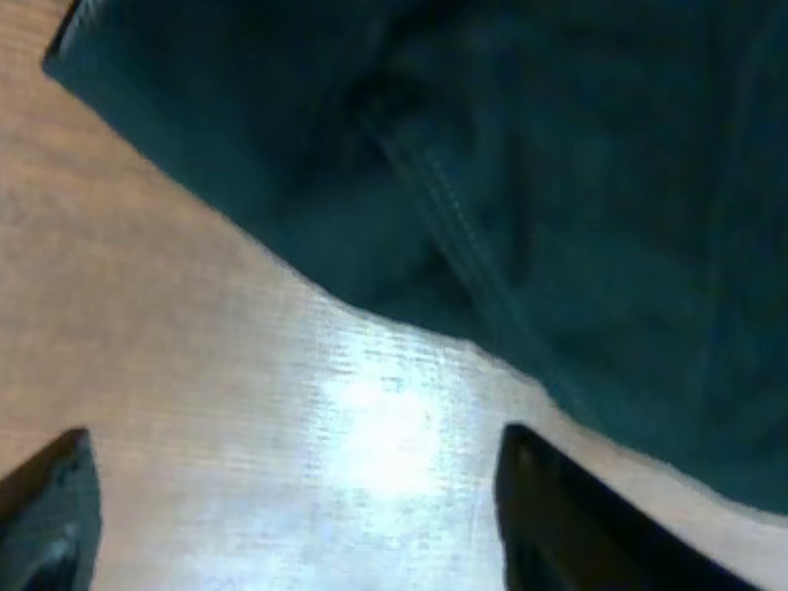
1. Please tell me the depth of the dark fabric seen at (545, 89) as seen from the camera.
about 0.147 metres
2. Before grasping the dark fabric seen at (545, 89), should you move the gripper right? Return a boolean.
true
